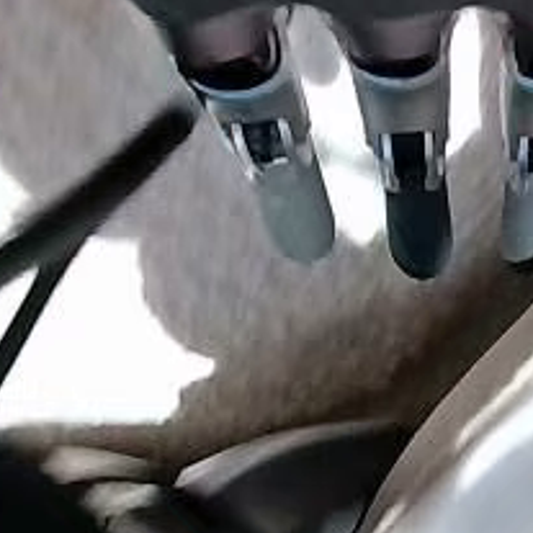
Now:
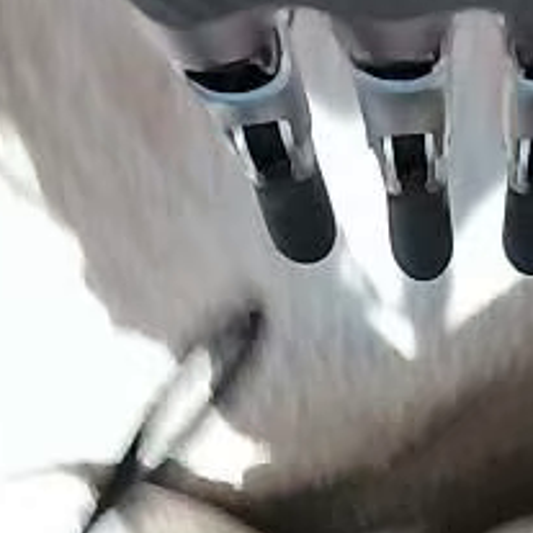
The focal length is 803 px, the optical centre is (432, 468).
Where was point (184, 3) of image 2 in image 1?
on the gripper
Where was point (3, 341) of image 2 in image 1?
out of view
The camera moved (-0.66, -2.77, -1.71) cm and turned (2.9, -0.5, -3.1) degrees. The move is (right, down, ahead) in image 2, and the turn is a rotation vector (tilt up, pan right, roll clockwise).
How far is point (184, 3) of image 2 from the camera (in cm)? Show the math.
In image 1: it moves with the camera, so can't triangulate
Depth by eye ≈ 8.8 cm
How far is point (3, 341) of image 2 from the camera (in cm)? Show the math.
In image 1: out of view, so can't triangulate
Depth by eye ≈ 32.4 cm
